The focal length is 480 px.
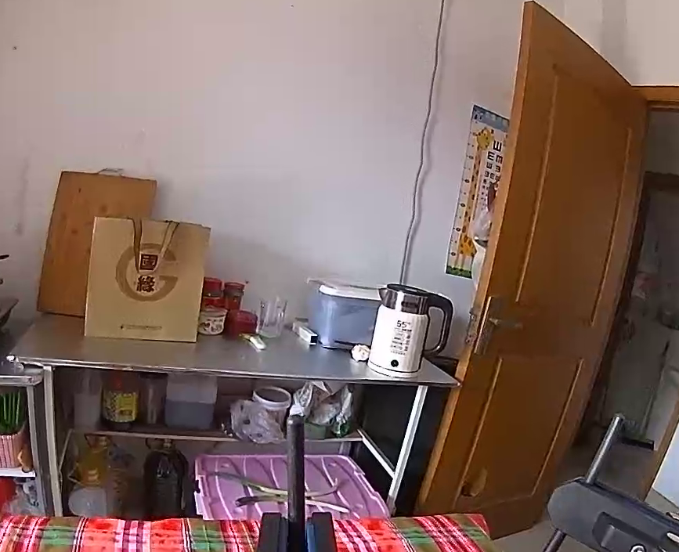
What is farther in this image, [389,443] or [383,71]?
[383,71]

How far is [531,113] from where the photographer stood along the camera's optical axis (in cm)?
133.6

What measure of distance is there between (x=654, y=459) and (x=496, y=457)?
1.694m

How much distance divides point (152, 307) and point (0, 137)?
785mm

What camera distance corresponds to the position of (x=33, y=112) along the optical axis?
1.234 m

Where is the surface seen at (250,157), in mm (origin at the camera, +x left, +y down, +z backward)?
(278, -393, -1521)

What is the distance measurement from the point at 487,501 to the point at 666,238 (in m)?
2.778

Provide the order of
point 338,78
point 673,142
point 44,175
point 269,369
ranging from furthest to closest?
1. point 673,142
2. point 338,78
3. point 44,175
4. point 269,369

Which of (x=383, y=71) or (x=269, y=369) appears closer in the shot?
(x=269, y=369)

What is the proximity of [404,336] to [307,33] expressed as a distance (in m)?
1.075

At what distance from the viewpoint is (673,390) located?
3.270 metres

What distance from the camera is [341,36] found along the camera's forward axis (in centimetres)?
156.0

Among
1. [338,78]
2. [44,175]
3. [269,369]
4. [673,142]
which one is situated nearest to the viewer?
[269,369]

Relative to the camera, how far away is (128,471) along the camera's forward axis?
139.1cm

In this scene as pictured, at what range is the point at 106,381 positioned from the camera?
1.302 m

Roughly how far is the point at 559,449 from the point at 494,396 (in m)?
0.622

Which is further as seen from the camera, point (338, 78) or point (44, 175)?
point (338, 78)

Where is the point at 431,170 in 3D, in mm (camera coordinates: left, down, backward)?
(-343, -406, -1759)

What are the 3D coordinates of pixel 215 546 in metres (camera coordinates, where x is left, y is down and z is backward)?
(0.149, 0.320, -0.499)

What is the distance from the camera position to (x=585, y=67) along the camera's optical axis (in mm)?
1434

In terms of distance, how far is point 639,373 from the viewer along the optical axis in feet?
11.041

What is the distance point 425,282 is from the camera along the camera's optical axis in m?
1.827

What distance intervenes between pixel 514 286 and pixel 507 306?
0.217 feet
